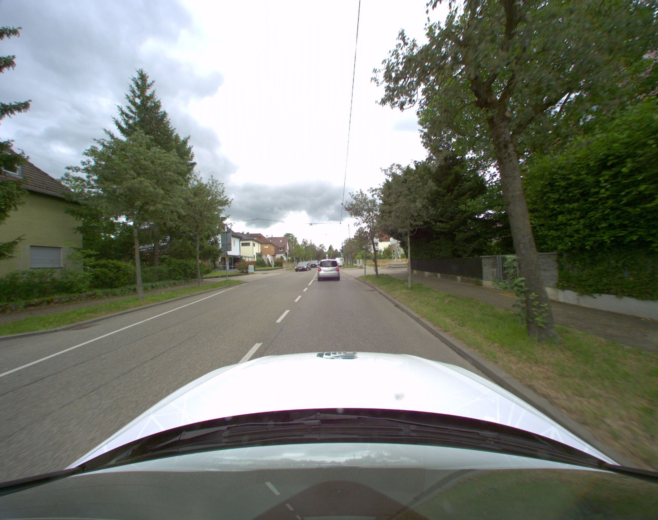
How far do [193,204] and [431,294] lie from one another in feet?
45.4

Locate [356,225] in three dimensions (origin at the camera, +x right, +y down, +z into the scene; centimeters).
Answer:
(153, -216, 1634)

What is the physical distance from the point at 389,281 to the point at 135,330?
1023 centimetres

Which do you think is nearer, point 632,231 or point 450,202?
point 632,231

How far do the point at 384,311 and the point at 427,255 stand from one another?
10.2m

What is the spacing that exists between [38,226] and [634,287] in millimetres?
27916

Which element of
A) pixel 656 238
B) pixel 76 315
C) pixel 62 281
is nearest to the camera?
pixel 656 238

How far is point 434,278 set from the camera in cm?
1384

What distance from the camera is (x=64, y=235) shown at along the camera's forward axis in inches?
698

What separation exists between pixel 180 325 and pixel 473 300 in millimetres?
7745

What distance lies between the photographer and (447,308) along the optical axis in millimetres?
6211

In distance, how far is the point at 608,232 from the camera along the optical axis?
4.94m

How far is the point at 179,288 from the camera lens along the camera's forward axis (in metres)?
16.0

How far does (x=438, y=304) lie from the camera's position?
22.2 ft

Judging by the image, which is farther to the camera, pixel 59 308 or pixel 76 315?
pixel 59 308

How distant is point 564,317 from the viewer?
486 centimetres

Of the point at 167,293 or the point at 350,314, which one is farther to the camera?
the point at 167,293

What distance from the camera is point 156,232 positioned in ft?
57.9

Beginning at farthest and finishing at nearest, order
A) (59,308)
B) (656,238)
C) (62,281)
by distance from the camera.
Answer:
(62,281) > (59,308) > (656,238)

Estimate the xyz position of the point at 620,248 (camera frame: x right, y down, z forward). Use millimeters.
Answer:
(5877, -200, 5048)

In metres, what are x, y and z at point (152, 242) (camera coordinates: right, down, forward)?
(-13.80, -1.20, 18.81)

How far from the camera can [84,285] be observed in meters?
11.4

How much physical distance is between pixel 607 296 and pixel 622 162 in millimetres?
2729
